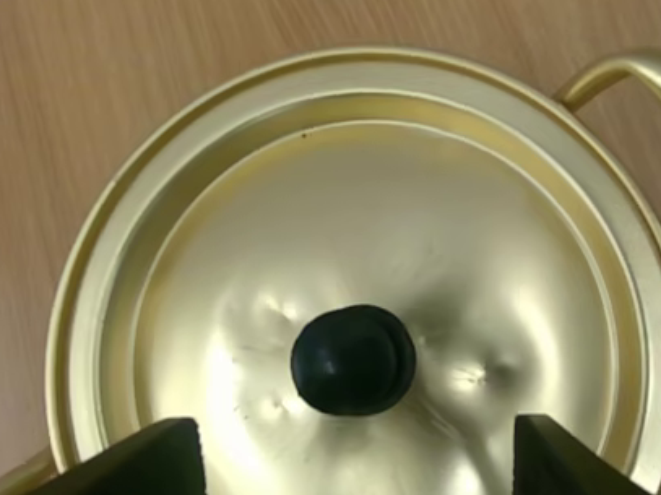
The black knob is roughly 0.03 meters across.
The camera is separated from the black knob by 0.14 meters.
